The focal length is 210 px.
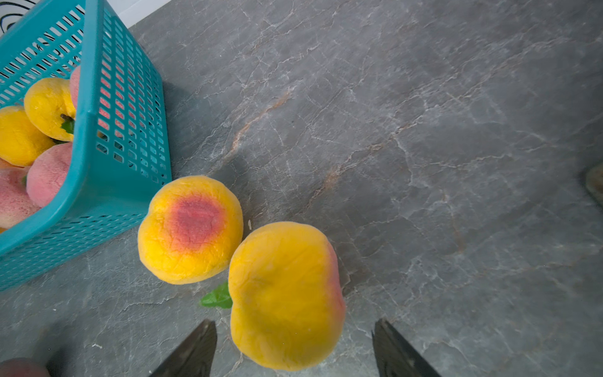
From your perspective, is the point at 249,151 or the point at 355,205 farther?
the point at 249,151

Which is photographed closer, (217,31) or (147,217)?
(147,217)

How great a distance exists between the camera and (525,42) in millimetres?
163

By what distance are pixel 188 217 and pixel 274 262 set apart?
7.0 centimetres

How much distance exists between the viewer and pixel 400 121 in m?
0.179

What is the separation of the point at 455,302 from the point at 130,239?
316 millimetres

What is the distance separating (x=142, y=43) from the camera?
0.347 metres

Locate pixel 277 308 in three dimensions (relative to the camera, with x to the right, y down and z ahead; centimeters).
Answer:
(-0.9, 5.7, 10.6)

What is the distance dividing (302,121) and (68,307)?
340mm

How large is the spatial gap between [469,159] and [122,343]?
0.350m

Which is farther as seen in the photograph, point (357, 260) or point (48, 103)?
point (48, 103)

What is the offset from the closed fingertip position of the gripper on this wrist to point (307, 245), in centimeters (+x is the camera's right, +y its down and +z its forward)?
(0.6, -2.0, 2.4)

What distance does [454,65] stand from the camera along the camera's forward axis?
17.6cm

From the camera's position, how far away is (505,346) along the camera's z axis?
12.5 cm

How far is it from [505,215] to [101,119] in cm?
29.6

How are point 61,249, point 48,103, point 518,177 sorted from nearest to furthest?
point 518,177 < point 61,249 < point 48,103

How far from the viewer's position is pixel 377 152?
17.9cm

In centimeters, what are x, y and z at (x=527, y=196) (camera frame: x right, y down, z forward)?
(15.4, 0.5, 13.9)

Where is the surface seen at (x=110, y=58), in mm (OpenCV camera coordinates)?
(-169, -111, 192)

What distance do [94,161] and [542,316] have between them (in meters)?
0.300

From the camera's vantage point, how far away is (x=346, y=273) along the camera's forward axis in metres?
0.162

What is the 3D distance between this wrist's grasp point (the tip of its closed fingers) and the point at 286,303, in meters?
0.013

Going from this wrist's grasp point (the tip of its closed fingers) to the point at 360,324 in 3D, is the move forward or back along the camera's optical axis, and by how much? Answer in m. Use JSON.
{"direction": "forward", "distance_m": 0.056}

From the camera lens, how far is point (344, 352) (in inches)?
5.90

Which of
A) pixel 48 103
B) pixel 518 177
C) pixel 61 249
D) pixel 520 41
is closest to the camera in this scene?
pixel 518 177

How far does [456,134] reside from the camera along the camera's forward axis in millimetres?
163

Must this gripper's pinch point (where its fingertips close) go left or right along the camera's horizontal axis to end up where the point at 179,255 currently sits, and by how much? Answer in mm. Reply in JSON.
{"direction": "left", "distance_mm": 76}
